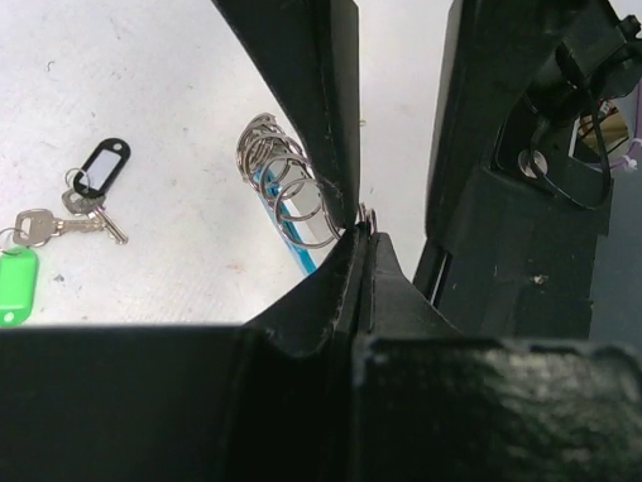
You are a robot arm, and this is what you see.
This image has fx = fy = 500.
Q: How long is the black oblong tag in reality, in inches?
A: The longest measurement of the black oblong tag is around 2 inches.
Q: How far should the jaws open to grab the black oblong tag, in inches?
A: The width across the black oblong tag works out to 1 inch.
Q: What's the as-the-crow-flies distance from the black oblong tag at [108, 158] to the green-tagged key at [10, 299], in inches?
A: The black oblong tag at [108, 158] and the green-tagged key at [10, 299] are 4 inches apart.
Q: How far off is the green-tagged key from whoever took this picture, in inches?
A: From where the picture was taken, the green-tagged key is about 12 inches away.
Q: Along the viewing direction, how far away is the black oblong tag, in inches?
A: The camera is separated from the black oblong tag by 14 inches.
